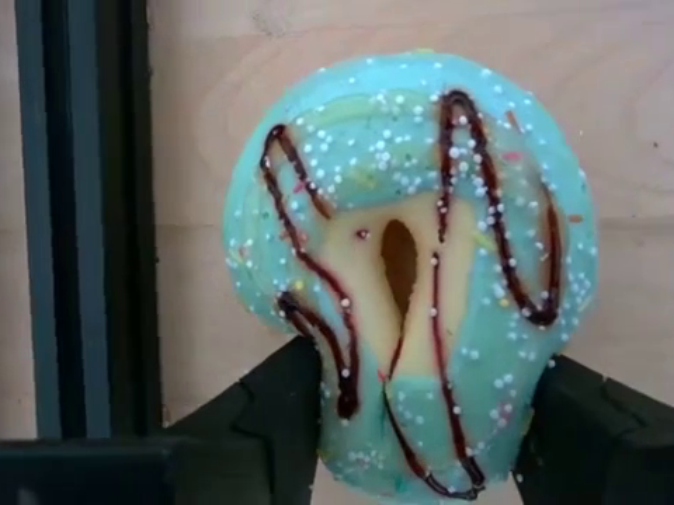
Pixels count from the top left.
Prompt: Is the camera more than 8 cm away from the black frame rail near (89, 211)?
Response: Yes

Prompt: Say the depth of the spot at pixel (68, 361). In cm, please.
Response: 11.7 cm

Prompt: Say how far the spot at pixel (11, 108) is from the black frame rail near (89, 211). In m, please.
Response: 0.050 m

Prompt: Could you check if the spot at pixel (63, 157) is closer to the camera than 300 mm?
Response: Yes

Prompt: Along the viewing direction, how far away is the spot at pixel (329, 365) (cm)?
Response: 8.2 cm

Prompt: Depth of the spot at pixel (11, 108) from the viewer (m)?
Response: 0.134 m

